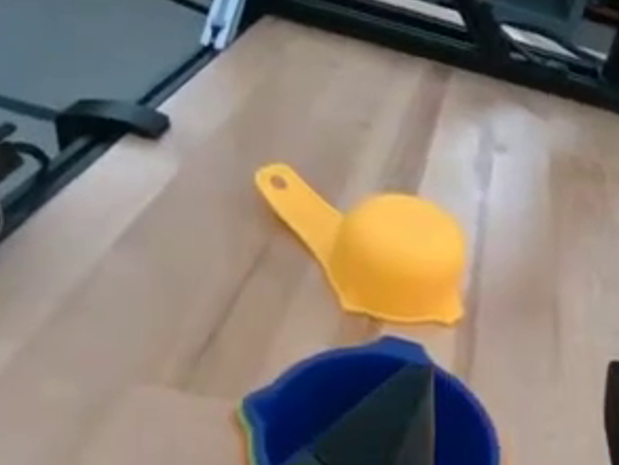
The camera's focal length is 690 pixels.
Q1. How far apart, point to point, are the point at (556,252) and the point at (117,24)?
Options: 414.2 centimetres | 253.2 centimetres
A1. 253.2 centimetres

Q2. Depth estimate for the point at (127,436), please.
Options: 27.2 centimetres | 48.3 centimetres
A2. 27.2 centimetres

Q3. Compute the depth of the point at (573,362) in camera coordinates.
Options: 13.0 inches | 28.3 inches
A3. 13.0 inches

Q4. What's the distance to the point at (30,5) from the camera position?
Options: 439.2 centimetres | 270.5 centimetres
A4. 270.5 centimetres

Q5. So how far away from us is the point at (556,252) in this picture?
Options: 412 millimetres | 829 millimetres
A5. 412 millimetres

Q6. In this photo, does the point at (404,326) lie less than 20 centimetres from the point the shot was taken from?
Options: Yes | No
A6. No

